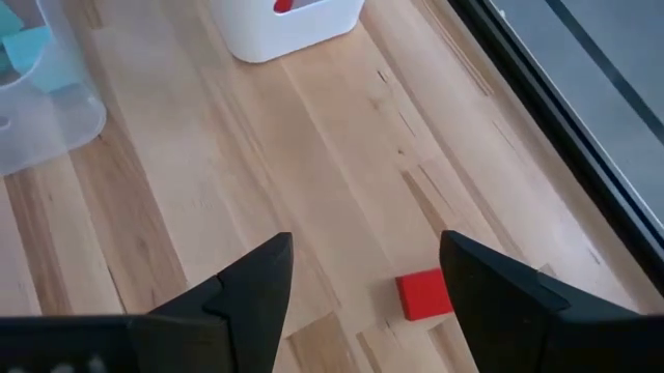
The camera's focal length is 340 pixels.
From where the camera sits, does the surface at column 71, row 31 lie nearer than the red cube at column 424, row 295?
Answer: no
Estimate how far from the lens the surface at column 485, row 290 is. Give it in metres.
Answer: 0.079 metres
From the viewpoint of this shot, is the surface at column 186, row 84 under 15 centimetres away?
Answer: no
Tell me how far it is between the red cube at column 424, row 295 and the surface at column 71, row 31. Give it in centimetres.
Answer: 35.8 centimetres
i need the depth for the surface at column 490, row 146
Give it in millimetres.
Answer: 296 millimetres
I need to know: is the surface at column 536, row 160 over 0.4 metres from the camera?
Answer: no
